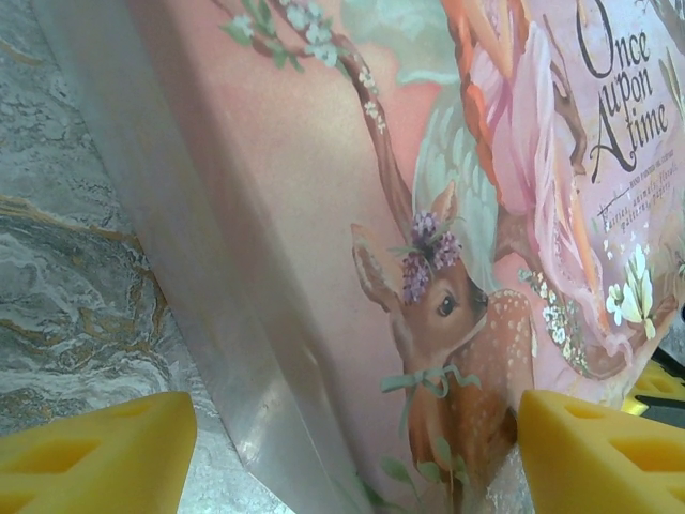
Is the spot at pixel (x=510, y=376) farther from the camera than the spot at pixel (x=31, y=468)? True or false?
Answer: True
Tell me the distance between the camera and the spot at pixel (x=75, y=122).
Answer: 11.8 cm
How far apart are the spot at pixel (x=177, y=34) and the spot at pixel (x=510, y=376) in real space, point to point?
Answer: 8.9 cm
